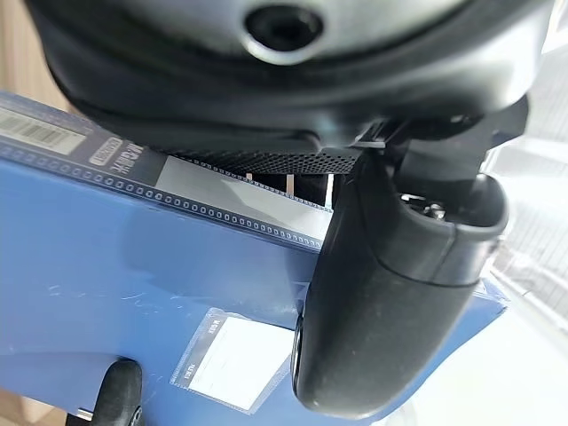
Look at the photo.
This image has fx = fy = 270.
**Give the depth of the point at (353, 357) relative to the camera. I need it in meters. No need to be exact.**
0.07

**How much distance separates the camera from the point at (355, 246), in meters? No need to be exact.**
0.06

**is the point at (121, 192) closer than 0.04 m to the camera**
no

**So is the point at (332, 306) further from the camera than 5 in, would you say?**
no

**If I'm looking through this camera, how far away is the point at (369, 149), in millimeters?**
63

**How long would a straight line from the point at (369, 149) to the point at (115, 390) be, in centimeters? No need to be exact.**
12

